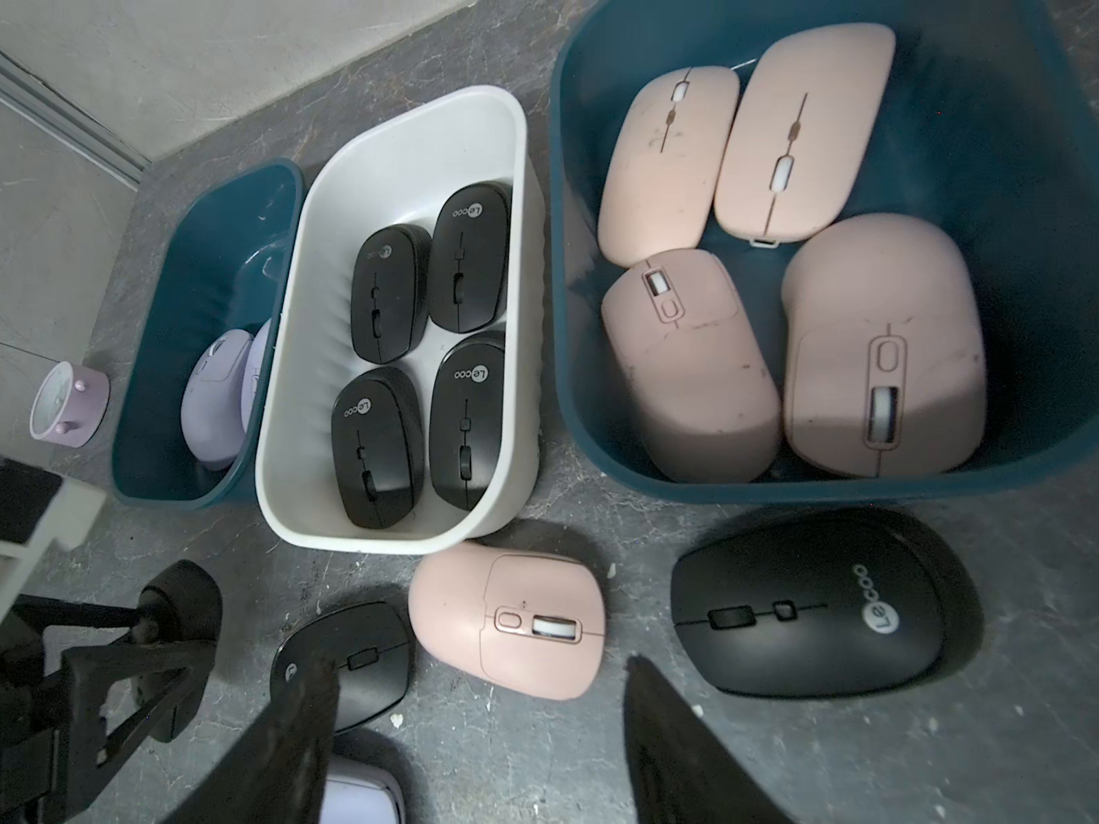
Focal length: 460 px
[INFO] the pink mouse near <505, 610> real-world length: 0.10 m
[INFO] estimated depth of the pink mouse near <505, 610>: 0.21 m
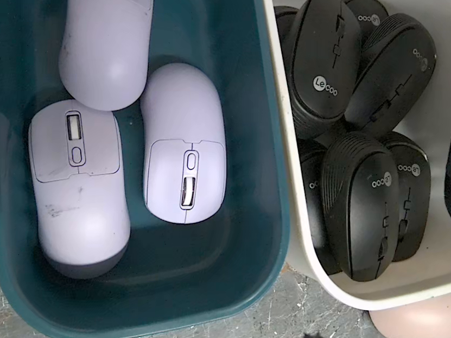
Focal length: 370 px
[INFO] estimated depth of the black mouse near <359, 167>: 0.24 m
